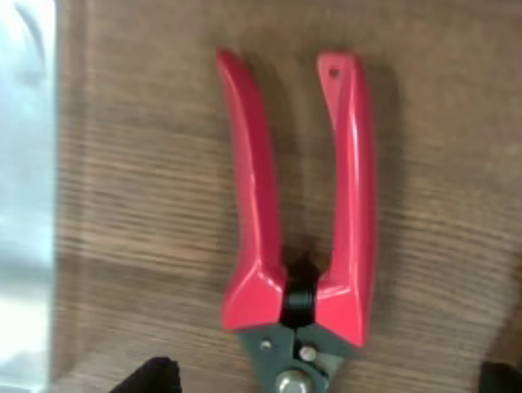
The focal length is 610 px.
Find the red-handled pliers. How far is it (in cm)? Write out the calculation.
Pixel: (295, 309)
Endpoints: (234, 278), (373, 274)
Apparent size = sqrt((373 - 234)**2 + (278 - 274)**2) = 139 px
Actual size ~ 4.6 cm
Distance = focal length * actual size / apparent size = 610 * 4.6 / 139 = 20.2 cm
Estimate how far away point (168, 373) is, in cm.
9.0
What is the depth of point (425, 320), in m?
0.220
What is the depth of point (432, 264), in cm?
21.4
